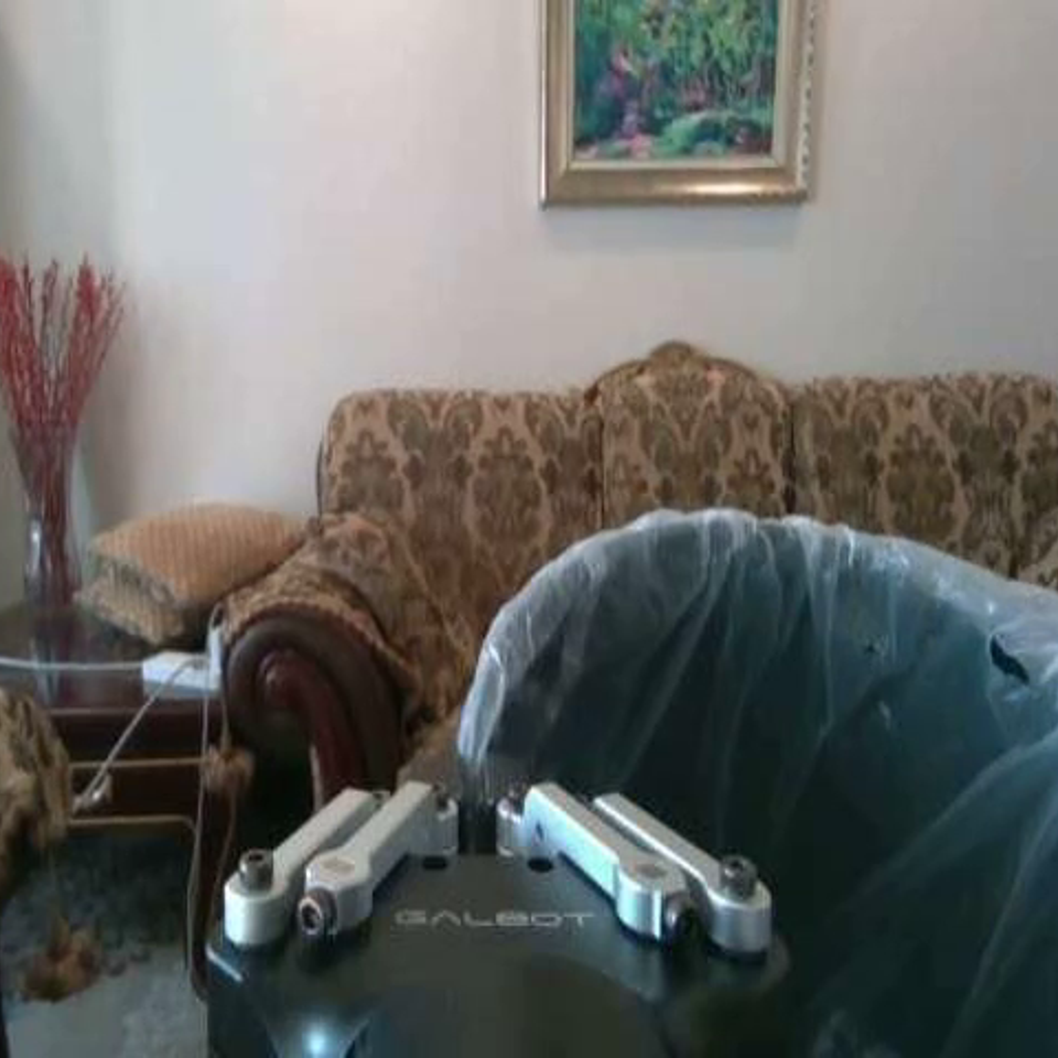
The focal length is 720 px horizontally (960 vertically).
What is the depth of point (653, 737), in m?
0.273
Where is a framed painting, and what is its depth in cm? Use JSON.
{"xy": [677, 100], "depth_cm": 210.8}
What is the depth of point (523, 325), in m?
2.177
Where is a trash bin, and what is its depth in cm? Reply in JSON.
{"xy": [878, 717], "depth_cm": 27.0}
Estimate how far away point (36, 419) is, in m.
1.999
